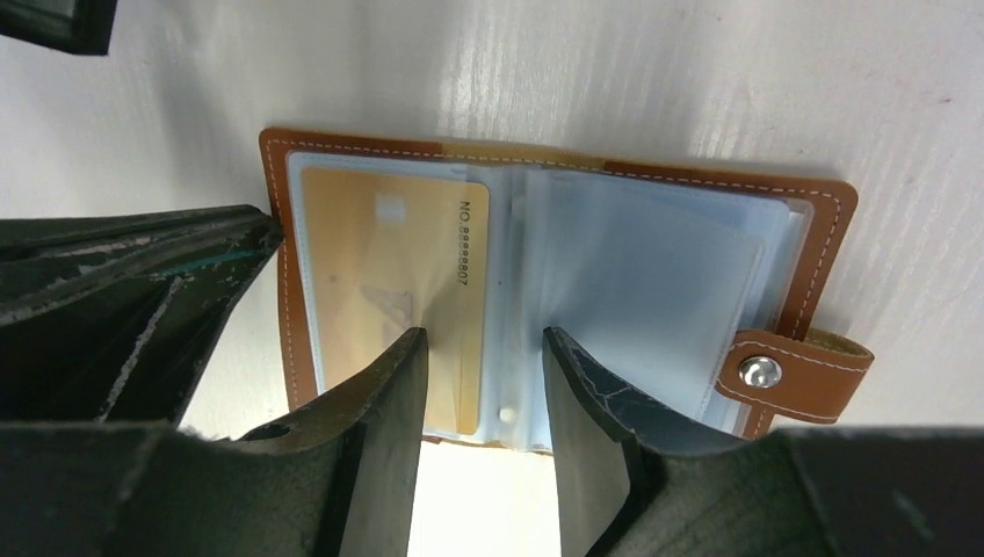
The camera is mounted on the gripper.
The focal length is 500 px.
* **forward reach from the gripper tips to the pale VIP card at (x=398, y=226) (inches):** 0.8
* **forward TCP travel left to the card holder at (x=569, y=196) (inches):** 0.8
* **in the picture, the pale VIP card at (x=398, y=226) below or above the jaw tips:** above
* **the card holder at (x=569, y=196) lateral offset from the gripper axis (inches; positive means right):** 0.9
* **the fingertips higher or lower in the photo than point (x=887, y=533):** higher
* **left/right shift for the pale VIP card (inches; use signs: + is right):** -1.0
